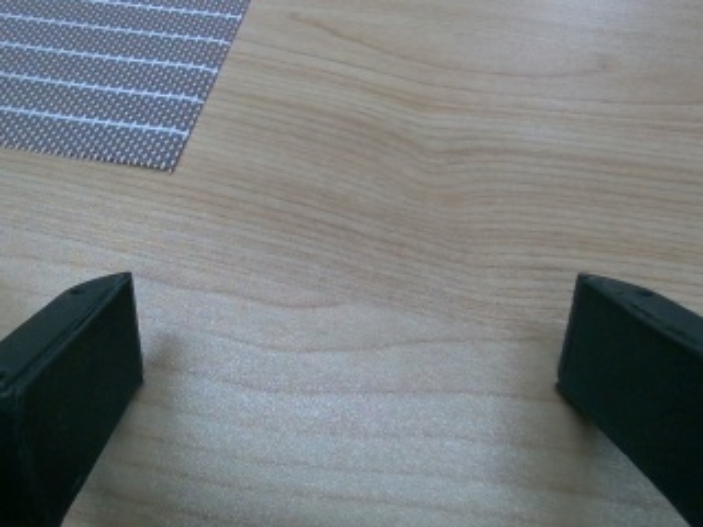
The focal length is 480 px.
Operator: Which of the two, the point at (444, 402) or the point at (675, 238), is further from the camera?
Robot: point at (675, 238)
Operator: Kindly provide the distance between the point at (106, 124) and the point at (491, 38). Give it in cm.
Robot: 11.8
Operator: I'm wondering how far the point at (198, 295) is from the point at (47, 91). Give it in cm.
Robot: 8.2
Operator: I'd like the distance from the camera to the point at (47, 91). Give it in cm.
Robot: 13.0
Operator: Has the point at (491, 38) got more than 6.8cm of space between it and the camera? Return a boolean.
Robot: true
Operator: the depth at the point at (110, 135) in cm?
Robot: 12.5
